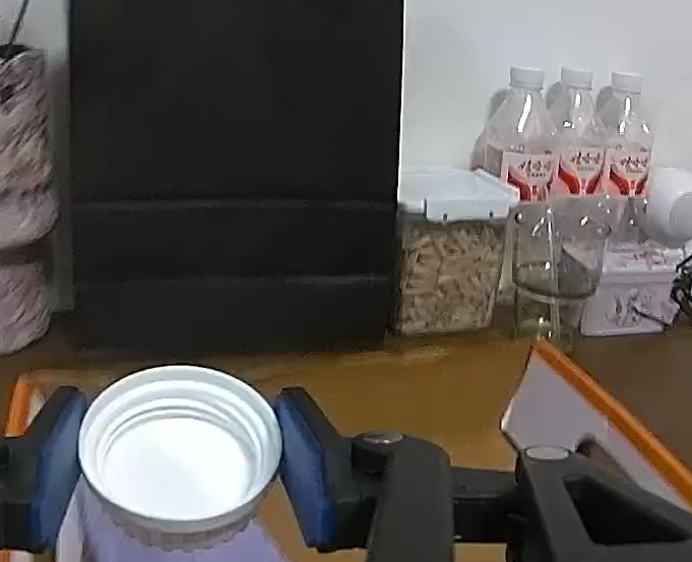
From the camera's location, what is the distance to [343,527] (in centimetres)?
10.3

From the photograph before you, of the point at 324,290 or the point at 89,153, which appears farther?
the point at 324,290

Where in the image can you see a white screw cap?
[180,459]

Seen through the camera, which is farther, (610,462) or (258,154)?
(258,154)

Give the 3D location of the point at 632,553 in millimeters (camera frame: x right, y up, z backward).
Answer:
(32, -29, -75)

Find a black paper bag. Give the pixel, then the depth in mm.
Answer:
(236, 149), 564 mm

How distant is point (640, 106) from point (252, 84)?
16.87 inches

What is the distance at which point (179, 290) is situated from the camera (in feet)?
1.919

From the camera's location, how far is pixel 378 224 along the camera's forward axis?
23.92 inches

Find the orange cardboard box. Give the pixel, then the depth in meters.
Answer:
(632,439), 0.401 meters

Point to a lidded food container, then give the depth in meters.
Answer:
(451, 256), 0.645 meters

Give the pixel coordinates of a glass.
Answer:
(556, 271)

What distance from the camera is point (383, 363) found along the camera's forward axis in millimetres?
481

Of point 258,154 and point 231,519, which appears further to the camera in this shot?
point 258,154

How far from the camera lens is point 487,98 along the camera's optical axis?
72.0cm

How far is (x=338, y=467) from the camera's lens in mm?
109

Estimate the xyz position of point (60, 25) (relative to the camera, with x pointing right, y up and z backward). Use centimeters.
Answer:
(-23.9, 21.8, -58.9)

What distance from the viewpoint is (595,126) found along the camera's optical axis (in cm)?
74.1

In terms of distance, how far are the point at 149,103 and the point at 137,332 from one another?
18.3 centimetres

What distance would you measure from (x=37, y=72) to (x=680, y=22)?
2.170 feet

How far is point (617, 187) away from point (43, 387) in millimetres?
575

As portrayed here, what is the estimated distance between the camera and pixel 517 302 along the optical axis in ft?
2.177
